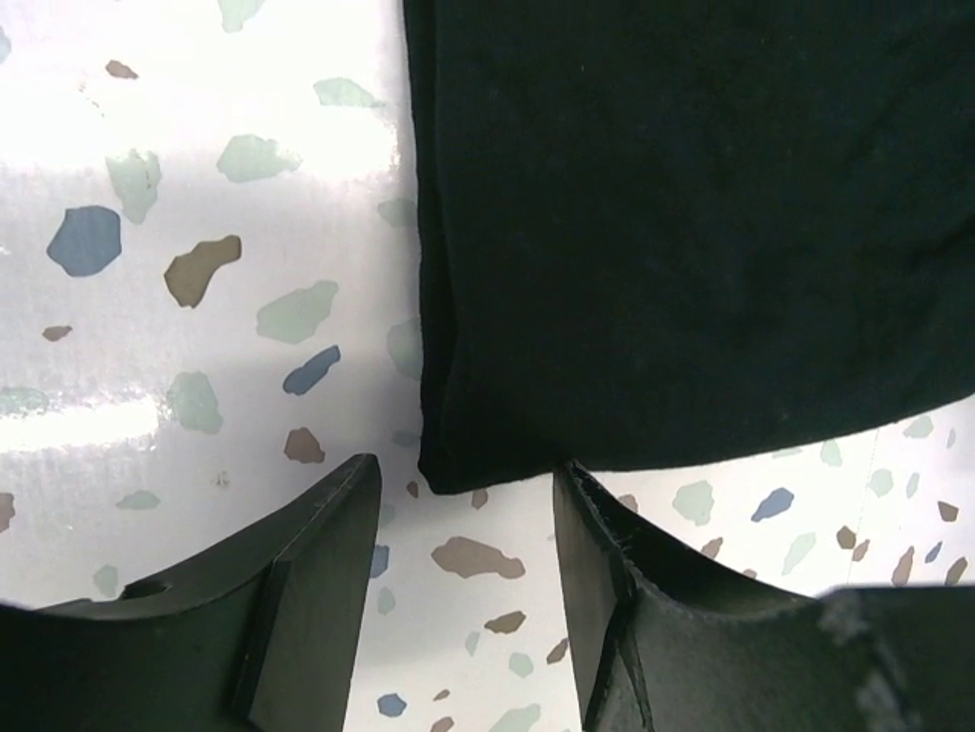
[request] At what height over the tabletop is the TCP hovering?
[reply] 0.018 meters
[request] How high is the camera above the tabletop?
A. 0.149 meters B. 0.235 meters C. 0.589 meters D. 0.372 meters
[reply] A. 0.149 meters
